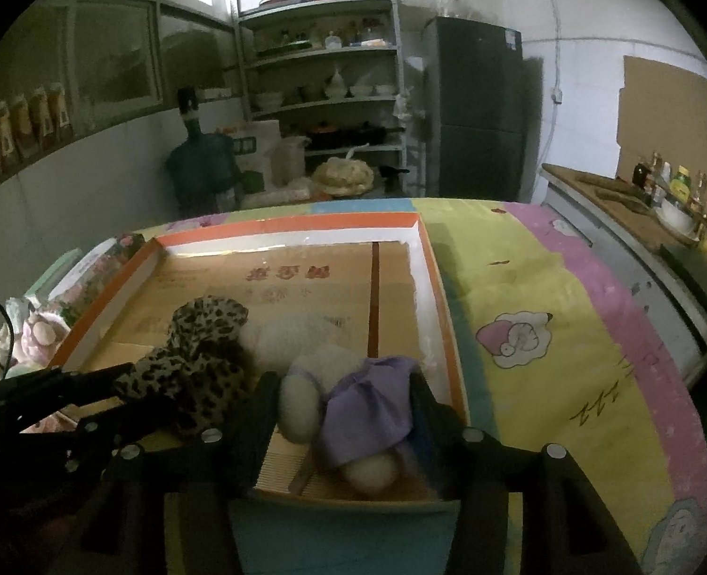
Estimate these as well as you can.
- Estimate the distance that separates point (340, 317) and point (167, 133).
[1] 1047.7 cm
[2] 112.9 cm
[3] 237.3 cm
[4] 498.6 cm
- [2]
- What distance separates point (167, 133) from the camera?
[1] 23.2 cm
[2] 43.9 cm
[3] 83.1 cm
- [3]
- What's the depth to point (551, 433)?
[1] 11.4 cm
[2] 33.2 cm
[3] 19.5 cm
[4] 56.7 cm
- [1]
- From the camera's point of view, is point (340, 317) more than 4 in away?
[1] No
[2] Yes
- [2]
